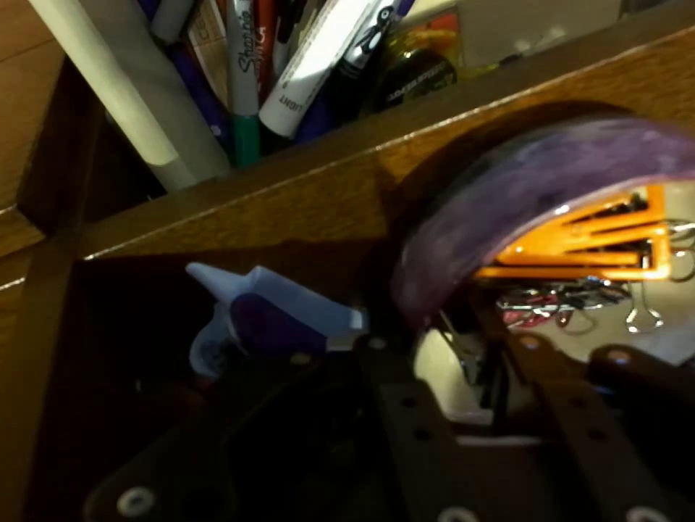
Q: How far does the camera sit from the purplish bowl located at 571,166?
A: About 0.136 m.
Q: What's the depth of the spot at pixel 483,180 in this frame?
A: About 0.148 m.
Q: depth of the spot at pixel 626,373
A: About 0.116 m.
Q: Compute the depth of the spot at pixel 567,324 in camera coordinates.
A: About 0.192 m.
